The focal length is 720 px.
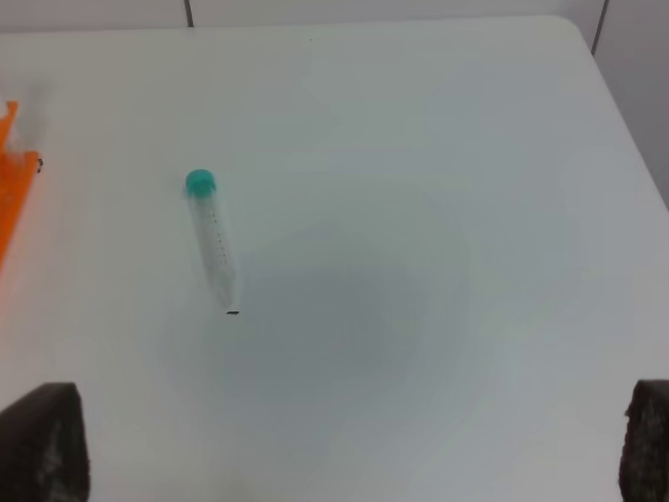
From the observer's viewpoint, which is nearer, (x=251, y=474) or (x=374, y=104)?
(x=251, y=474)

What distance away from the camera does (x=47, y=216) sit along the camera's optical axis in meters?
0.506

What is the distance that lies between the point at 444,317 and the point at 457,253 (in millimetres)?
54

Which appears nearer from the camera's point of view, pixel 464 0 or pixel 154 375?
pixel 154 375

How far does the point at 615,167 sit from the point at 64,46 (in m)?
0.470

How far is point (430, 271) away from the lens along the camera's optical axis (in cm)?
47.7

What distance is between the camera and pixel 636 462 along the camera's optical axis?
4.37 inches

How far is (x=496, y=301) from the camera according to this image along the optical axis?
0.462 metres

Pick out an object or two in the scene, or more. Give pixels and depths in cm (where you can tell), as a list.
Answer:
- plain white table (461, 200): 52.0 cm
- slim clear teal-capped test tube (213, 246)

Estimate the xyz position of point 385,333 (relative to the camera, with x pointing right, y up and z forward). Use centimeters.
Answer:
(3.1, -5.1, 44.5)

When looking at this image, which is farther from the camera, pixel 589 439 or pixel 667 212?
pixel 667 212

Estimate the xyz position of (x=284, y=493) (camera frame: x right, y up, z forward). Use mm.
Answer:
(-26, -127, 381)

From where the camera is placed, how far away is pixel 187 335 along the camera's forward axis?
0.444 meters

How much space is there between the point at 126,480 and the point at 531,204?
323 millimetres

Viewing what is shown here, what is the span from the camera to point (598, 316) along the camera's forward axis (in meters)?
0.455

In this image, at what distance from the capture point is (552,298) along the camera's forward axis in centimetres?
46.4

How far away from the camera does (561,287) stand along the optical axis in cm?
47.0

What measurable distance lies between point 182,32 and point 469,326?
38.6cm
